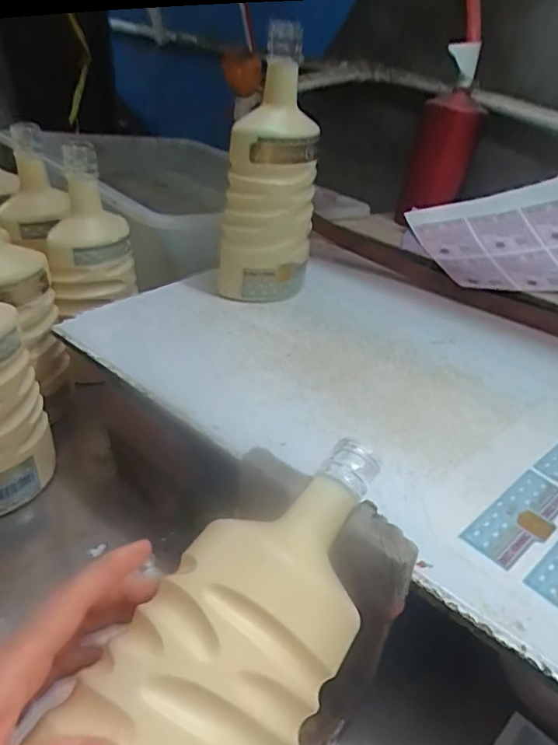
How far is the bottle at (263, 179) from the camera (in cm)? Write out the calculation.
Endpoints: (286, 21), (259, 302)
Real size ≈ 28.5 cm
Apparent size = √((286 − 259)² + (302 − 21)²) = 282 px
Focal length ≈ 550 px
Distance = focal length × real size ÷ apparent size = 550 × 28.5 ÷ 282 = 55.6 cm
